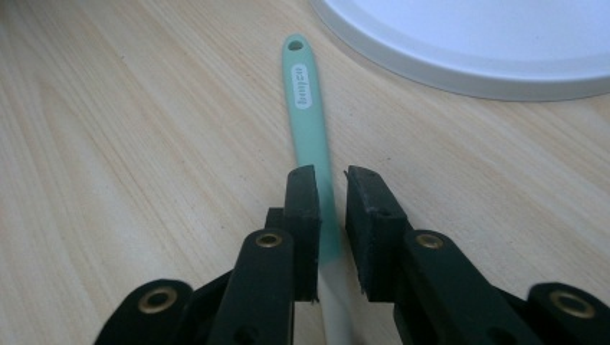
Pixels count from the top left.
Prompt: How far is the mint-green utensil handle @ x=307, y=94 from where the picture was taken? No need to be exact.
Response: It's about 13 cm away.

Prompt: The surface at x=203, y=117 is how far from the camera? No need to be exact.
Response: The depth is 14 cm.

Prompt: Need the closer of the surface at x=23, y=189 and the surface at x=517, y=199 to the camera.
Response: It's the surface at x=517, y=199.

Prompt: So how far away from us is the surface at x=580, y=279 in this picture? No need to be exact.
Response: 10 cm from the camera.

Prompt: Can you measure the surface at x=517, y=199 to the mint-green utensil handle @ x=307, y=94? No need to be exact.
Response: Roughly 9 cm in a straight line.

